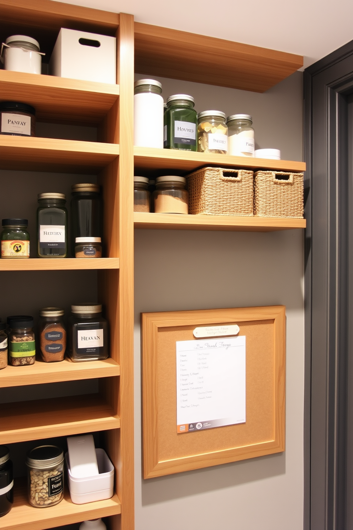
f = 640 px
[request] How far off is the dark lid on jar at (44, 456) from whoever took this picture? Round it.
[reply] 1.67m
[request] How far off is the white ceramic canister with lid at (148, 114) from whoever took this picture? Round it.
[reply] 1.70m
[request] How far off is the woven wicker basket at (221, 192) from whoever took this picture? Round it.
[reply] 1.77m
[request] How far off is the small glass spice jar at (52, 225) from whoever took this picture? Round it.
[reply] 1.66m
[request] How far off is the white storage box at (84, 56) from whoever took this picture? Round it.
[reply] 1.63m
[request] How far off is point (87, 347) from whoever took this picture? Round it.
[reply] 1.71m
